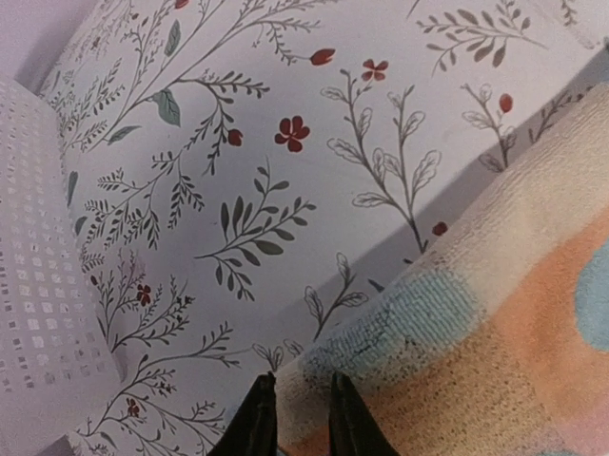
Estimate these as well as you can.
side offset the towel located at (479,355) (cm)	right: 5.7
